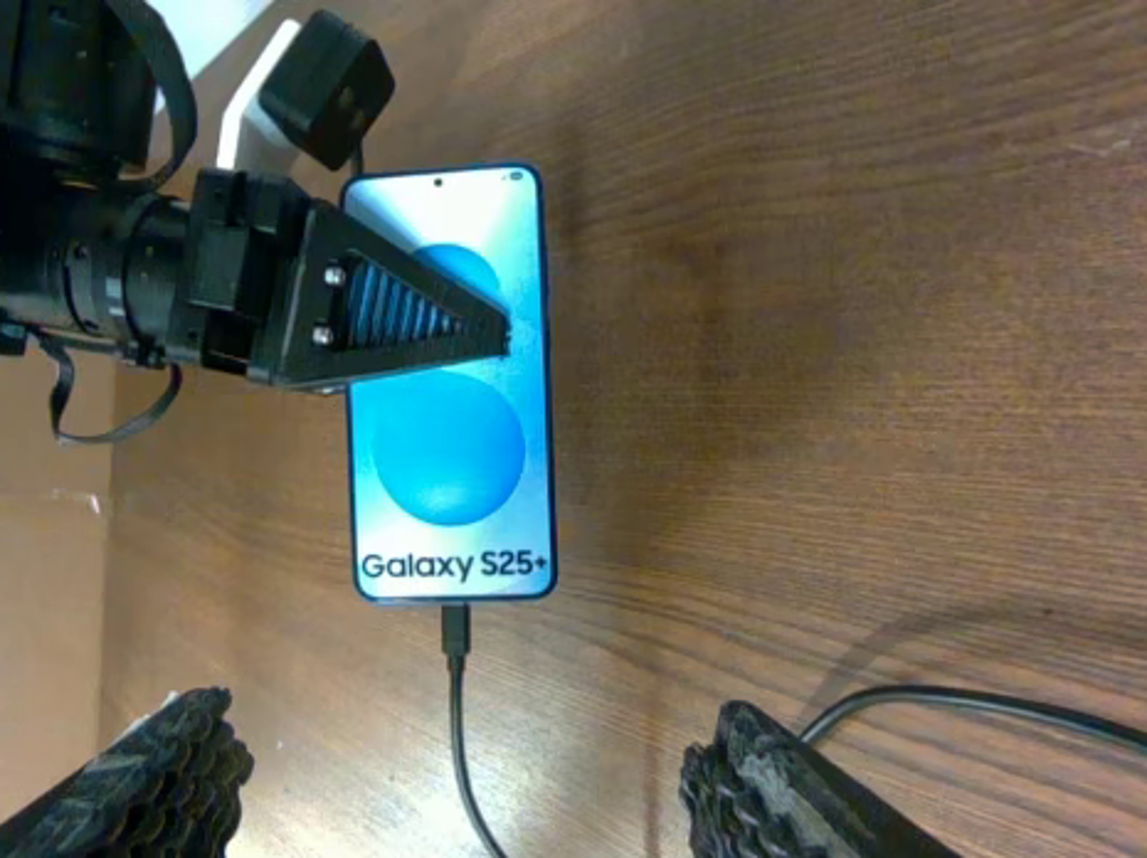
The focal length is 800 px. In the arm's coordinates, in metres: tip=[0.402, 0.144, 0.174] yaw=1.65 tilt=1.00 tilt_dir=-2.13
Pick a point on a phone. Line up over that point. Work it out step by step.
Phone: pixel (450, 427)
Going straight down, the gripper lands at: (1017, 618)
Offset right in the picture ≈ -0.148 m
Offset up in the picture ≈ 0.056 m
Picture right, in the arm's axes = (cos(yaw), sin(yaw)) = (cos(1.65), sin(1.65)) = (-0.079, 0.997)
Picture up, in the arm's axes = (-sin(yaw), cos(yaw)) = (-0.997, -0.079)
Move = offset right × picture right + offset up × picture up = -0.148 × (-0.079, 0.997) + 0.056 × (-0.997, -0.079) = (-0.044, -0.152) m
Target = tip + move = (0.402, 0.144) + (-0.044, -0.152) = (0.358, -0.008) m
Length of the move = √((-0.044)² + (-0.152)²) = 0.158 m
Lined up to begin with (within 0.02 m)? 0.158 ≥ 0.02, so no
